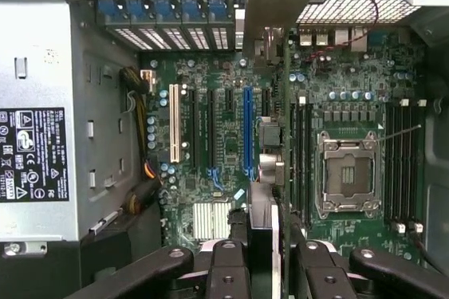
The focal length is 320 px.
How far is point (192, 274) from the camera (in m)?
0.098
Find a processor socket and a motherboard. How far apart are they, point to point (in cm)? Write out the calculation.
Processor socket: pixel (348, 167), depth ≈ 36.0 cm
Motherboard: pixel (355, 128), depth ≈ 36.0 cm
Difference across the image ≈ 4.5 cm
Depth difference = 36.0 - 36.0 = 0.0 cm
Straight-line distance = √(difference across the image² + depth difference²) = √(4.5² + 0.0²) = 4.5 cm
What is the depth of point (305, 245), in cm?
11.1
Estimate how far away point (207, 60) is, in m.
0.354
